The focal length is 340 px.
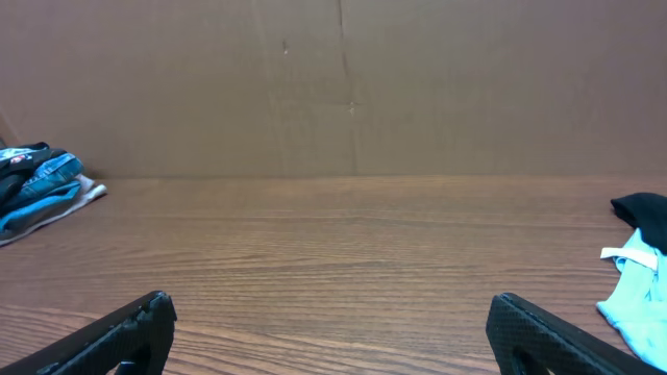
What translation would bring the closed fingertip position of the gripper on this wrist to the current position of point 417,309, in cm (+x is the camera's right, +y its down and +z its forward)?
(8.6, 8.8, 24.0)

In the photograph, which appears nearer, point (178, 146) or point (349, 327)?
point (349, 327)

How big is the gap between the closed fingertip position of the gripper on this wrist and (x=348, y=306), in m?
0.270

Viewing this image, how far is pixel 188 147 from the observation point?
706mm

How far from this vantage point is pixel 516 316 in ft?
0.269

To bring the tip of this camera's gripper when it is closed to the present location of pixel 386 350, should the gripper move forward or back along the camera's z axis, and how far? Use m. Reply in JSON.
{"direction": "forward", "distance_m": 0.202}

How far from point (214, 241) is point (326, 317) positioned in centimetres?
23.2

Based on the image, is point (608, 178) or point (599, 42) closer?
point (599, 42)

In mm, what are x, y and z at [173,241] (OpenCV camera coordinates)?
(-235, 82, 505)

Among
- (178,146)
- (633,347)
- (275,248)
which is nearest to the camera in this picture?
(633,347)

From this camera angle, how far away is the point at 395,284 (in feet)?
1.217

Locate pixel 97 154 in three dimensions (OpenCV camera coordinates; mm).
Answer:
(-538, -73, 774)

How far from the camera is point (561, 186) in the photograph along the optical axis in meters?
0.528

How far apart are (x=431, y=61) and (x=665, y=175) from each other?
40.5cm

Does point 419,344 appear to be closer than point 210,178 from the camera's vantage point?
Yes

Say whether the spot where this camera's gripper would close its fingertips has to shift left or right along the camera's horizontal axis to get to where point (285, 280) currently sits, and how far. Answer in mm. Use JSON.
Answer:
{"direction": "left", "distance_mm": 53}

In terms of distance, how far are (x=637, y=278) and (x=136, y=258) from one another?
593 mm

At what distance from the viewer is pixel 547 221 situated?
0.447m

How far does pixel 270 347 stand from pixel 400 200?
0.314 m

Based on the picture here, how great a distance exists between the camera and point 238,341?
0.323 m

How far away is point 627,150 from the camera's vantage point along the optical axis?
0.528 m

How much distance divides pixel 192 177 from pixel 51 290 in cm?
35.1

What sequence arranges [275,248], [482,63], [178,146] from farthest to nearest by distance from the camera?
[178,146] > [482,63] > [275,248]

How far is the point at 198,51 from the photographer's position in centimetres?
60.5

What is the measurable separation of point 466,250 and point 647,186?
12.99 inches

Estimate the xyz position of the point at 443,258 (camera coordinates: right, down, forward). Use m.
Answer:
(0.134, 0.086, 0.401)

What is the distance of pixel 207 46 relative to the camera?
1.959ft
